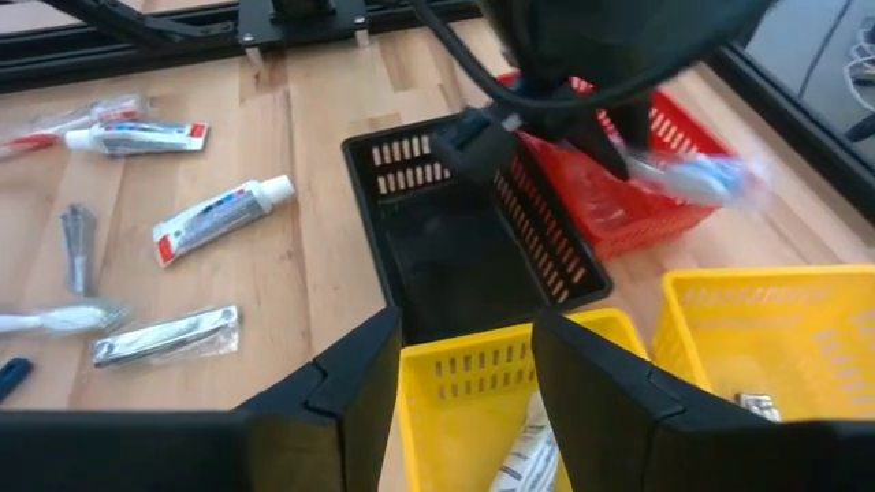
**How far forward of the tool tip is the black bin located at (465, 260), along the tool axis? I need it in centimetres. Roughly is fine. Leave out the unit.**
18

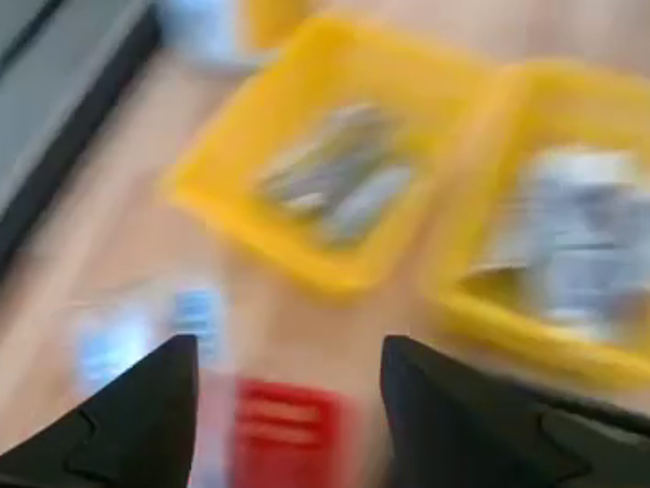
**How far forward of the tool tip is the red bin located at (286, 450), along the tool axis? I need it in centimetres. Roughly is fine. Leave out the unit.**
11

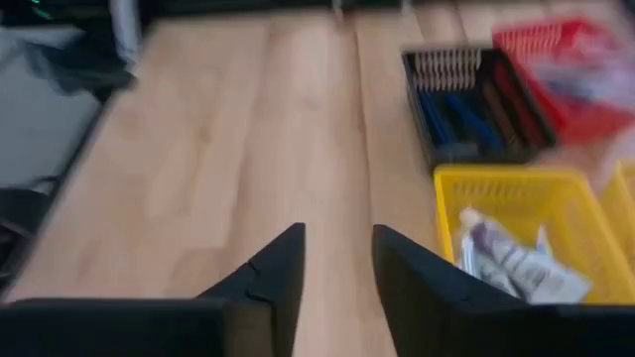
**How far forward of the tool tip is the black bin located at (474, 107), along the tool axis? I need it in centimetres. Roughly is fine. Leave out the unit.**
28

